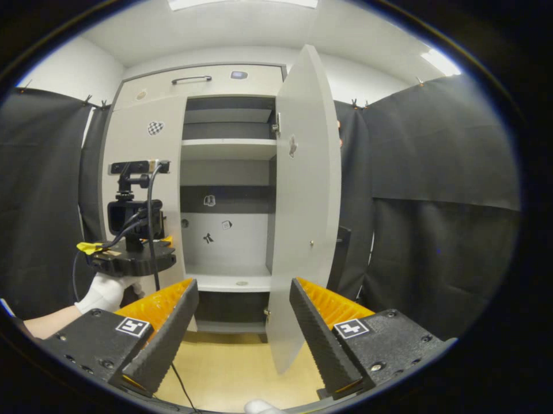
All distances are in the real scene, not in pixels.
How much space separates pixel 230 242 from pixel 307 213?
414 mm

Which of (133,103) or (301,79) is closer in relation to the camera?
(301,79)

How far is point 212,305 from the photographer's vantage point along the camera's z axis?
0.436 meters

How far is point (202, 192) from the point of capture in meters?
0.497

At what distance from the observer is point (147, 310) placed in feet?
0.225

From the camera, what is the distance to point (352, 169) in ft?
2.530

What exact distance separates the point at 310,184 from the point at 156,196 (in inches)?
9.88

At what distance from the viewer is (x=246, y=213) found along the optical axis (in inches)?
20.88

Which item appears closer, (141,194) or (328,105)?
(328,105)

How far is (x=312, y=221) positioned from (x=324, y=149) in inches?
2.80

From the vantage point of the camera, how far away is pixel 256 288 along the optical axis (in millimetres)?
372

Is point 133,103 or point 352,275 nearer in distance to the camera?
point 133,103

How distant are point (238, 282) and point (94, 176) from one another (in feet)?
2.057

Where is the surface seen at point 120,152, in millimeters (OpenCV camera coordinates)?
(-291, -125, 244)

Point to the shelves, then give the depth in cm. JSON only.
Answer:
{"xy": [227, 149], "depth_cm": 34.9}

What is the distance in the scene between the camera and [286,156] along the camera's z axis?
252 mm

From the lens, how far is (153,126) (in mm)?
252

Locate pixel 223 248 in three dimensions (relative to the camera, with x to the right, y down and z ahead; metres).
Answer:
(-0.161, 0.144, 0.534)
